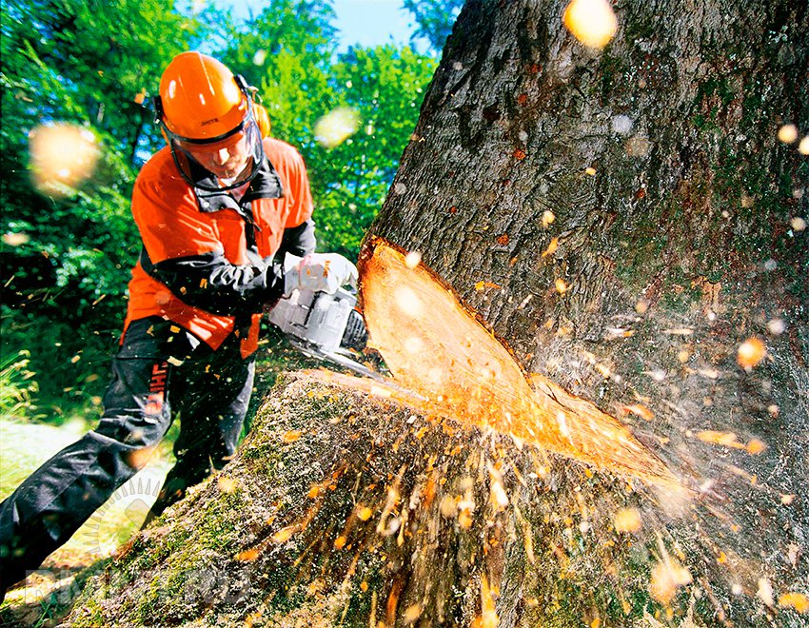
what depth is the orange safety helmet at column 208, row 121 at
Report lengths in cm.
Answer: around 138.3 cm
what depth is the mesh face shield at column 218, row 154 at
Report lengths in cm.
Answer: around 142.2 cm
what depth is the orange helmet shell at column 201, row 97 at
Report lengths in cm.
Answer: around 136.9 cm
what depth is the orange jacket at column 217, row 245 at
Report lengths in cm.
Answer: around 144.2 cm
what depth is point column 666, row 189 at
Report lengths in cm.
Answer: around 89.0 cm
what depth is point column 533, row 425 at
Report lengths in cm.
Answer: around 104.5 cm
